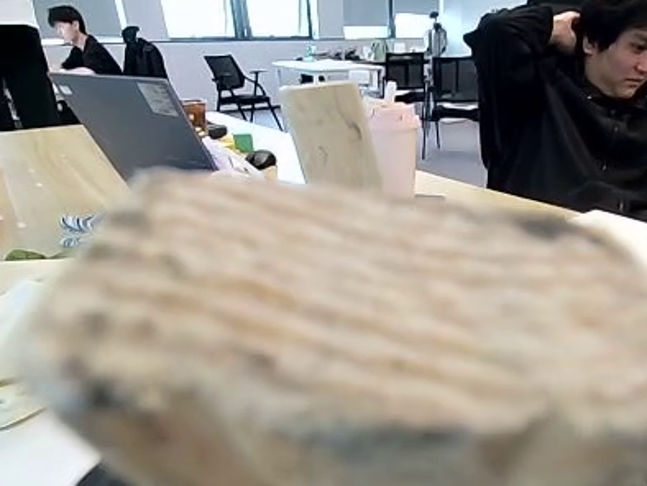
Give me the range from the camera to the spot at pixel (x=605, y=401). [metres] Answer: 0.042
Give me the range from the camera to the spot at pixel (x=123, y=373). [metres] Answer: 0.046
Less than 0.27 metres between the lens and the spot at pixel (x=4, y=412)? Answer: no
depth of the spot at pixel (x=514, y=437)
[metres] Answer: 0.042
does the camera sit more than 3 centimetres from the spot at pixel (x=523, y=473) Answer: yes
